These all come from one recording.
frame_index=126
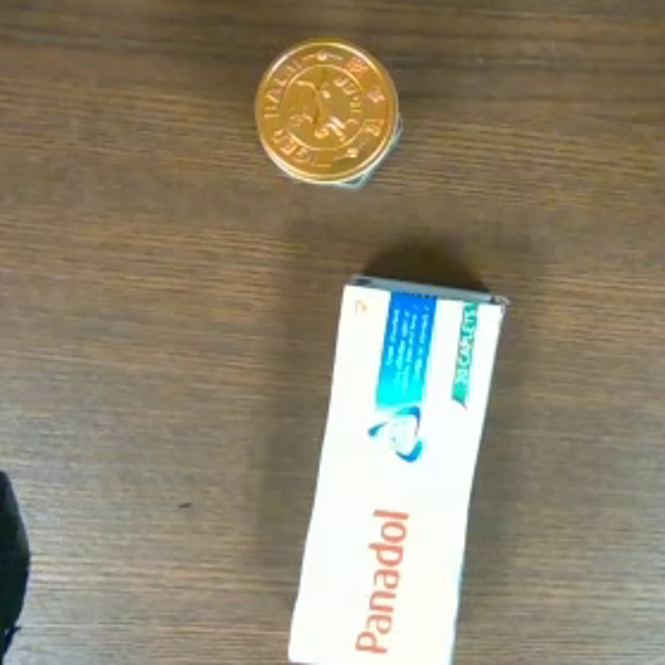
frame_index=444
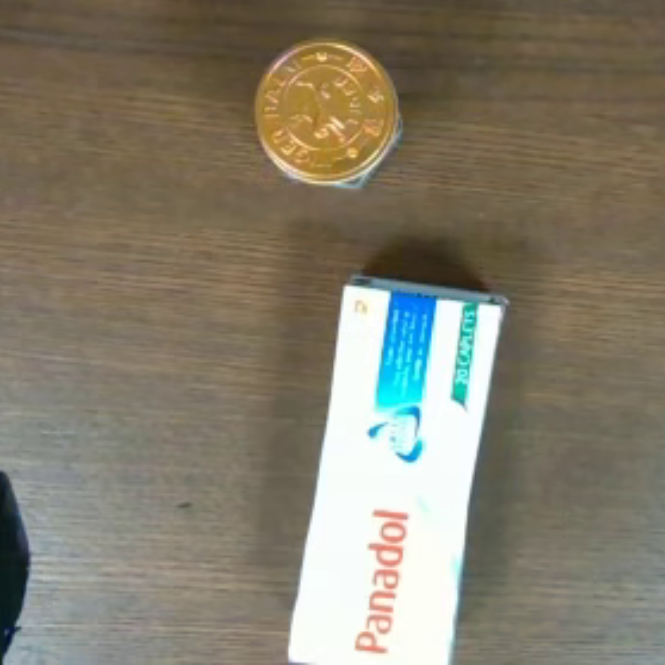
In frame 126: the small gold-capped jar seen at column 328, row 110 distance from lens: 8.4 inches
